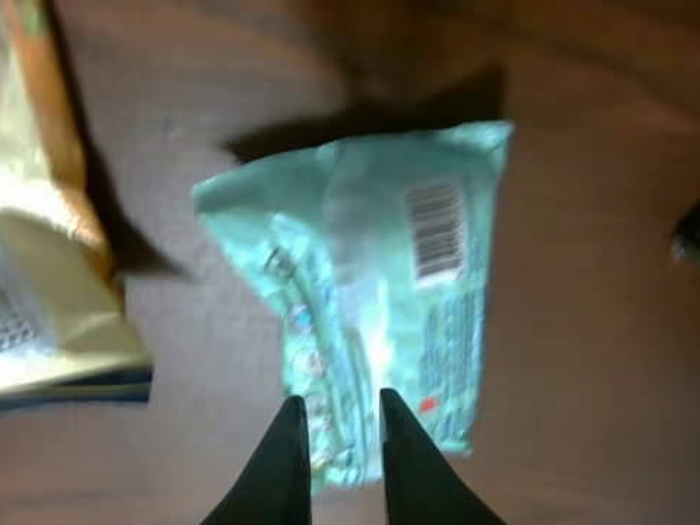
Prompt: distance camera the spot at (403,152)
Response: Approximately 4.7 in.

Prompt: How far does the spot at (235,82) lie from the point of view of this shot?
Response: Roughly 5.0 in.

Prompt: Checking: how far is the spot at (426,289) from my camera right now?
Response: It's 5.0 in away.

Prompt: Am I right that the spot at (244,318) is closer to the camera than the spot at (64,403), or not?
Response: no

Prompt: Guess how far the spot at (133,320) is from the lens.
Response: Its depth is about 6.4 in.

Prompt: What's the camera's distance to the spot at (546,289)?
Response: The spot at (546,289) sits about 6.5 in away.

